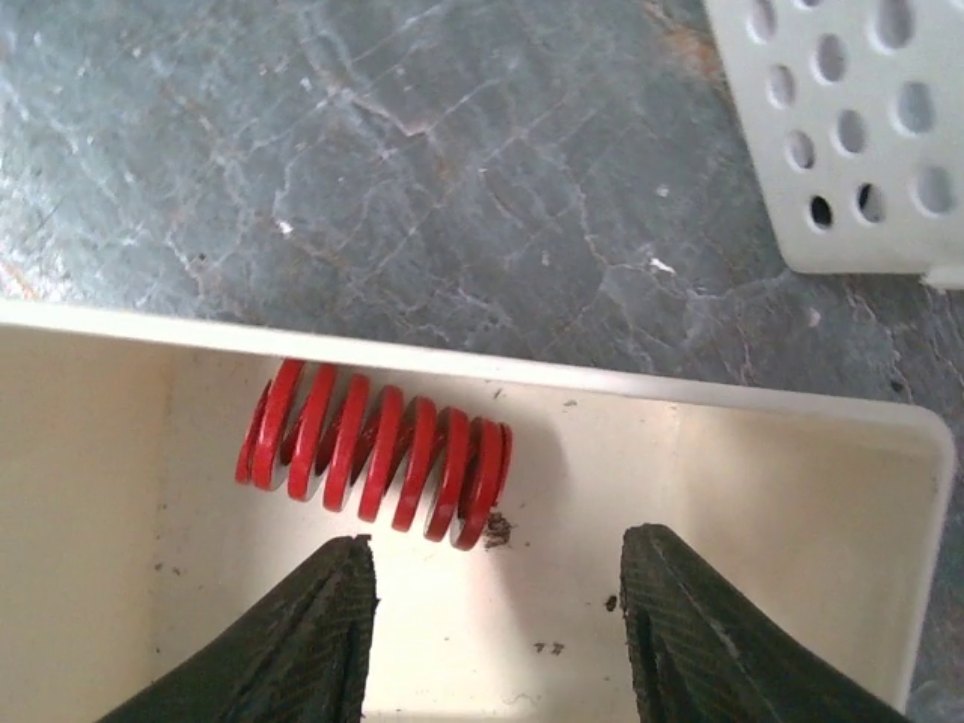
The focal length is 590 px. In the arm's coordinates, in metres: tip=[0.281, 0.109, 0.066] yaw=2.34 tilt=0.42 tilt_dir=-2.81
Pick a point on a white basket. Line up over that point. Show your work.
White basket: at (848, 86)
Where the gripper would land: (468, 523)
Error right in the image ~ 0.073 m
Error up in the image ~ 0.083 m
Image right, in the arm's axes = (cos(yaw), sin(yaw)) = (cos(2.34), sin(2.34)) = (-0.696, 0.718)
Image up, in the arm's axes = (-sin(yaw), cos(yaw)) = (-0.718, -0.696)
Move = error right * image right + error up * image up = 0.073 * (-0.696, 0.718) + 0.083 * (-0.718, -0.696) = (-0.110, -0.005) m
Target = tip + move = (0.281, 0.109) + (-0.110, -0.005) = (0.171, 0.104) m
Distance to move = sqrt((-0.110)**2 + (-0.005)**2) = 0.110 m
Lined up already (within 0.02 m)? 0.110 >= 0.02, so no
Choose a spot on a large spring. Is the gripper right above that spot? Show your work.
Large spring: at (326, 458)
Where the gripper would land: (468, 523)
Error right in the image ~ -0.027 m
Error up in the image ~ 0.012 m
Image right, in the arm's axes = (cos(yaw), sin(yaw)) = (cos(2.34), sin(2.34)) = (-0.696, 0.718)
Image up, in the arm's axes = (-sin(yaw), cos(yaw)) = (-0.718, -0.696)
Move = error right * image right + error up * image up = -0.027 * (-0.696, 0.718) + 0.012 * (-0.718, -0.696) = (0.010, -0.028) m
Target = tip + move = (0.281, 0.109) + (0.010, -0.028) = (0.291, 0.081) m
Distance to move = sqrt(0.010**2 + (-0.028)**2) = 0.030 m
Lined up (within 0.02 m)? 0.030 >= 0.02, so no
